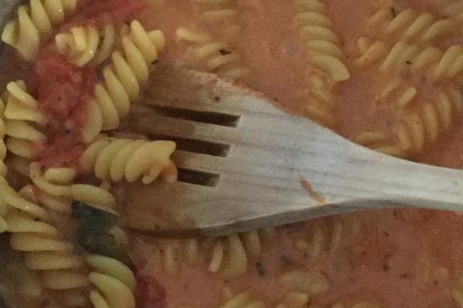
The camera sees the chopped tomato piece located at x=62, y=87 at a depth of 36.6 cm.
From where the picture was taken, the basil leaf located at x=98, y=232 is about 35.1 cm away.
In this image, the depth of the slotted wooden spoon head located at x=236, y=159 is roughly 34.7 cm.
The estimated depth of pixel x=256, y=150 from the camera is 34.5 cm.
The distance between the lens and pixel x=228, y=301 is 35.0 cm.
